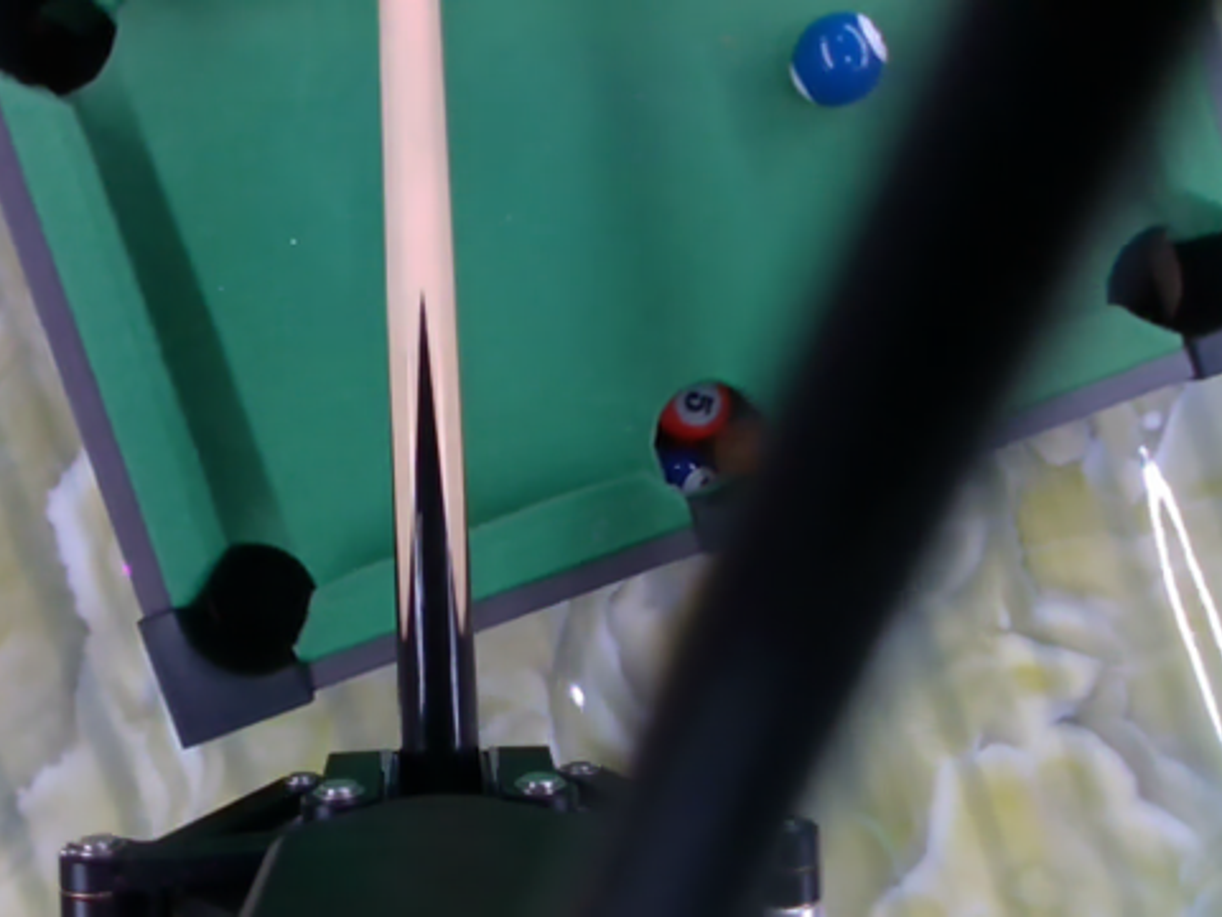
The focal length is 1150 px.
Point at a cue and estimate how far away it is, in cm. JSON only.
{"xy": [441, 765], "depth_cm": 16.3}
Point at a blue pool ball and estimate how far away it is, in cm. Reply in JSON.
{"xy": [841, 54], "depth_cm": 32.0}
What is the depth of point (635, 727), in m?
0.404
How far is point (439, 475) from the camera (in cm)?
16.7
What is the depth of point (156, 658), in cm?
32.0
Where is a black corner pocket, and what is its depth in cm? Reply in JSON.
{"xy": [243, 620], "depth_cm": 33.4}
